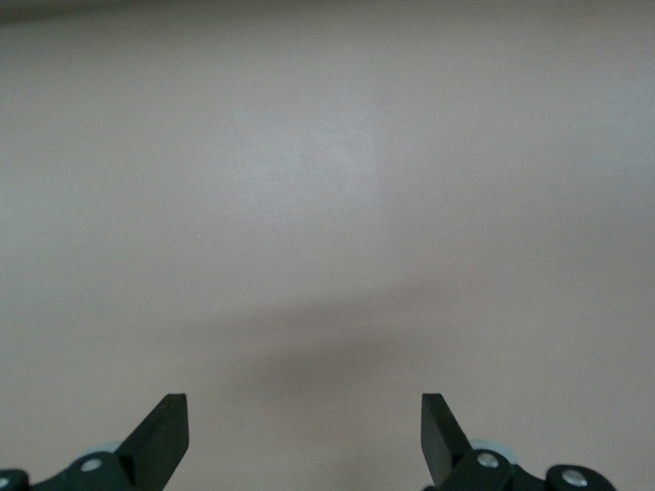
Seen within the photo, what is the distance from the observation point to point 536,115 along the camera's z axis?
1.908 feet

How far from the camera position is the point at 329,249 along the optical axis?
0.59 m

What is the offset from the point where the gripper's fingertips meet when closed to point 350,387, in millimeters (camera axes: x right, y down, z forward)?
(41, 147, 438)

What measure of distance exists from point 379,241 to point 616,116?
402mm

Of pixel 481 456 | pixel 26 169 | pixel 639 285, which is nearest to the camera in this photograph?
pixel 481 456

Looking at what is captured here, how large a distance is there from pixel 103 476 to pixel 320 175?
507 millimetres

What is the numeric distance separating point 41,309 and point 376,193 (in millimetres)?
518

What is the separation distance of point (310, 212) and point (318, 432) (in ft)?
1.10

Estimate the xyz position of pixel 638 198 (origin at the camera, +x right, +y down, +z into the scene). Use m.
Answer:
(0.468, -0.078, 0.598)

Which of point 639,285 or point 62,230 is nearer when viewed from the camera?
point 62,230

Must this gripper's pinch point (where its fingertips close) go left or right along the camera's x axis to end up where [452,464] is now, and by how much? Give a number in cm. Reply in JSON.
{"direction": "right", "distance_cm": 4.5}

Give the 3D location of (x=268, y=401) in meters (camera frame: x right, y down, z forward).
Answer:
(-0.094, 0.230, 0.599)

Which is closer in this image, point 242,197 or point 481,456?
point 481,456

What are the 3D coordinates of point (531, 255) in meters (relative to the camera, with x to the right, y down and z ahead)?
(0.305, 0.008, 0.598)

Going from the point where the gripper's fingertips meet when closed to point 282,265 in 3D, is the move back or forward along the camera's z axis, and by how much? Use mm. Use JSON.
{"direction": "forward", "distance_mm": 421}

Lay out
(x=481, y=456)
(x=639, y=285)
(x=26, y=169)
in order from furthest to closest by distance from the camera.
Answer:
1. (x=639, y=285)
2. (x=26, y=169)
3. (x=481, y=456)

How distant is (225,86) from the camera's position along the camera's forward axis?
56.0cm

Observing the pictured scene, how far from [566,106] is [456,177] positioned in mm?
194

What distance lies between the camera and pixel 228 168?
571 mm

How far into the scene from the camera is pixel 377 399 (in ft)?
1.99

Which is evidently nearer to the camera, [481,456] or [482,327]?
[481,456]

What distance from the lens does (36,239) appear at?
1.858 feet

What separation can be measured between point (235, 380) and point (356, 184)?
0.34m

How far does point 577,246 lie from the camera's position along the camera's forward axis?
600 millimetres

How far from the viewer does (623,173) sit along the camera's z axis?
0.59m

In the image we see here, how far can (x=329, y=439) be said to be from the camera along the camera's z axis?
60.7 centimetres

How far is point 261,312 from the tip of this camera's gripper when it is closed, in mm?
436
